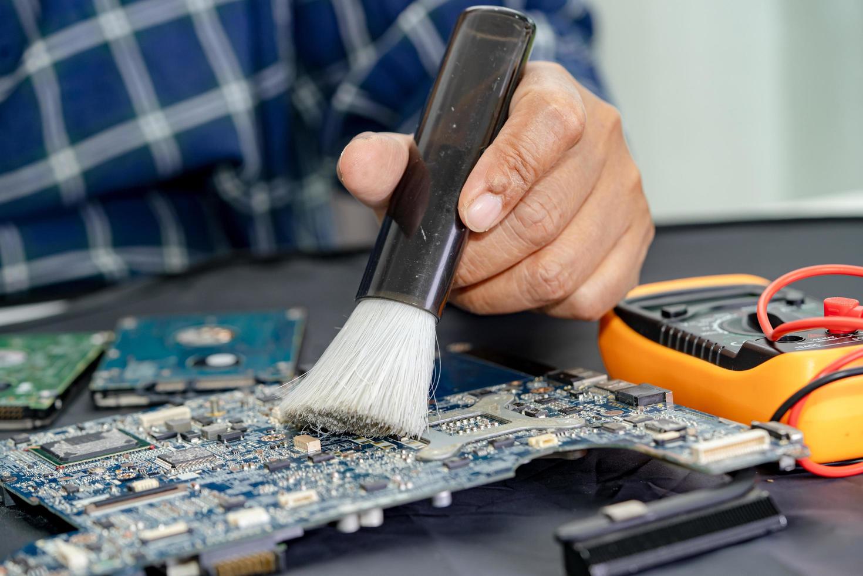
> The cleaning brush — how long is it?
A) 14.9 centimeters
B) 22.3 centimeters
A
> The black microchip at x=89, y=445 — how long is it?
A) 3.0 centimeters
B) 1.9 centimeters
C) 1.1 centimeters
A
> depth from camera for the black microchip at x=89, y=445
A) 41.8 centimeters
B) 62.8 centimeters
A
